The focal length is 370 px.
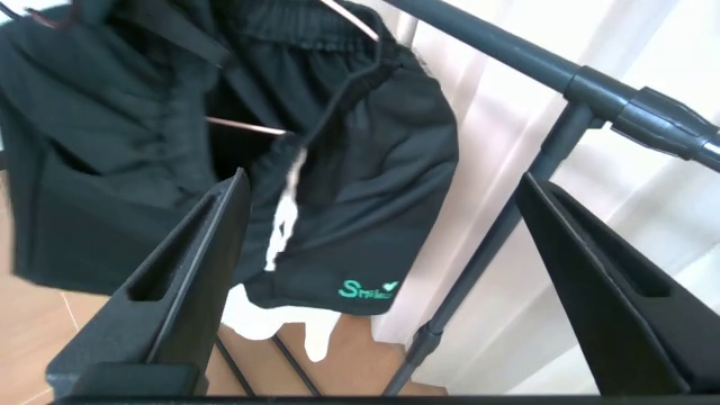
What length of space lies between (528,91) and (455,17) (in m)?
0.396

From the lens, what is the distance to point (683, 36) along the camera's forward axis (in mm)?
479

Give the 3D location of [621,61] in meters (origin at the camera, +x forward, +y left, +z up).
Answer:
(0.538, -0.389, 0.206)

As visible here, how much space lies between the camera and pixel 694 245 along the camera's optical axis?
0.552m

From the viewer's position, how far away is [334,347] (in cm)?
129.8

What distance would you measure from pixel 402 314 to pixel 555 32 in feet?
2.961

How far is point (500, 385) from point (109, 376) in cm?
111.5

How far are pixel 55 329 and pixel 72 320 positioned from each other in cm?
4.7

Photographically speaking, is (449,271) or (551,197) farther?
(449,271)

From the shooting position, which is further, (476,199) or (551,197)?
(476,199)

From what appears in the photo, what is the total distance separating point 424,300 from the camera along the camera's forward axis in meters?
1.128

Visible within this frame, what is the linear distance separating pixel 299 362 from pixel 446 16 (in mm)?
1173

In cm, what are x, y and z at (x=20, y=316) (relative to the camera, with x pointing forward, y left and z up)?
(113.9, 107.3, -37.0)

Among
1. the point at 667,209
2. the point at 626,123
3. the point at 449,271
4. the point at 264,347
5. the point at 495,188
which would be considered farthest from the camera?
the point at 264,347

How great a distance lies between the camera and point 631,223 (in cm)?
61.4

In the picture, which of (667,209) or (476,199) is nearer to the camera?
(667,209)

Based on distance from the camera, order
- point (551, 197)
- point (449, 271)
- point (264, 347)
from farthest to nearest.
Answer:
1. point (264, 347)
2. point (449, 271)
3. point (551, 197)

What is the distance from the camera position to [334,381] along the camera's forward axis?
120.9 centimetres

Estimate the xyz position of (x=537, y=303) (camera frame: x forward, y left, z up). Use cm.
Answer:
(86.2, -42.2, -24.4)

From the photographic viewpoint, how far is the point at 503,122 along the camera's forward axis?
71.5 cm

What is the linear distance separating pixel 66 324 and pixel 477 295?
1.269 meters

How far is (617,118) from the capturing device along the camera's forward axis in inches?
10.12

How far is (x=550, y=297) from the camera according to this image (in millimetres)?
818
